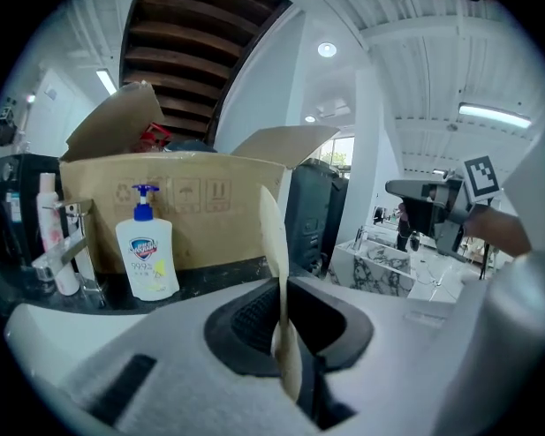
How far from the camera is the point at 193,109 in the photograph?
4.026ft

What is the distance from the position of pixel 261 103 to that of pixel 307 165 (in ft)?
1.819

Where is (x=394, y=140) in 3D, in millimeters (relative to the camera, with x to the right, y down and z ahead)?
(2614, -1667, 1972)

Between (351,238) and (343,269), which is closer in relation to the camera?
(343,269)

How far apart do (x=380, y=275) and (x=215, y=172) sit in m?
0.777

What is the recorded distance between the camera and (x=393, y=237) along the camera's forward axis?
3.911ft

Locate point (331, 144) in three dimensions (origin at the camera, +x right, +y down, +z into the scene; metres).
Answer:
(2.829, -3.566, 5.572)

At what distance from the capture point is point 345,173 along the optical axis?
18.016ft

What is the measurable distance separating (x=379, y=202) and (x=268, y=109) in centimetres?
575.6

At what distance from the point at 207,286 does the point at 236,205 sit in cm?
18.6

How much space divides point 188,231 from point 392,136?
3488mm

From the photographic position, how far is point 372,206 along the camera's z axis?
101.1 centimetres

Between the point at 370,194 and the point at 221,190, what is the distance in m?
1.183

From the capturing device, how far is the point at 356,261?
615 millimetres

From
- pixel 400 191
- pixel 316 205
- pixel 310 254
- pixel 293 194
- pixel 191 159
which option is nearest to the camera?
pixel 400 191

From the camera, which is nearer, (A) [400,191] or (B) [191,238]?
(A) [400,191]

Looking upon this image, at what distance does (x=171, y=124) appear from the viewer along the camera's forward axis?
1290 millimetres

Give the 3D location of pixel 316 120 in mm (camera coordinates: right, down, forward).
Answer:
(2023, -4569, 5176)

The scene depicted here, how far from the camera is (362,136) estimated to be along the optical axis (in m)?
0.964

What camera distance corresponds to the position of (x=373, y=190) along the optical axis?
3.106 ft

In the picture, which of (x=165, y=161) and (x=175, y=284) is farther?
(x=175, y=284)

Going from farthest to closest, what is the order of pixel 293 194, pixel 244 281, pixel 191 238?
pixel 293 194
pixel 244 281
pixel 191 238

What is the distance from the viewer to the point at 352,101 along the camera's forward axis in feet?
10.817
